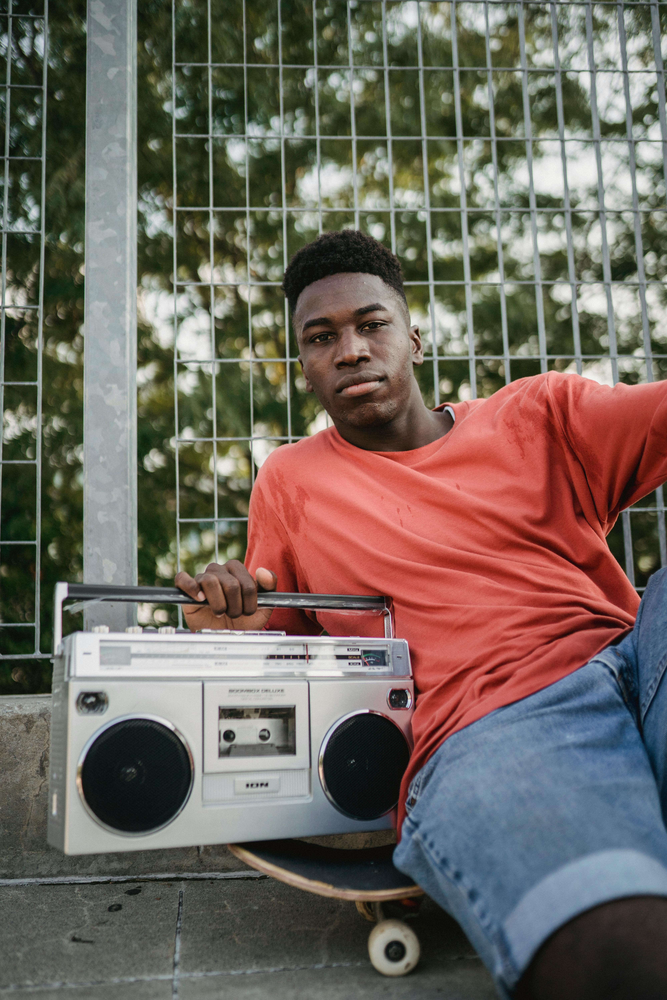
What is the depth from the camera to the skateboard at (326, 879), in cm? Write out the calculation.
Edges: (236, 843), (401, 975)
Real size across the line of sight ≈ 30.1 cm
Size in the image = √((401 − 236)² + (975 − 843)²) = 211 px
Focal length ≈ 740 px
Depth = focal length × real size / size in the image = 740 × 30.1 / 211 = 105.6 cm
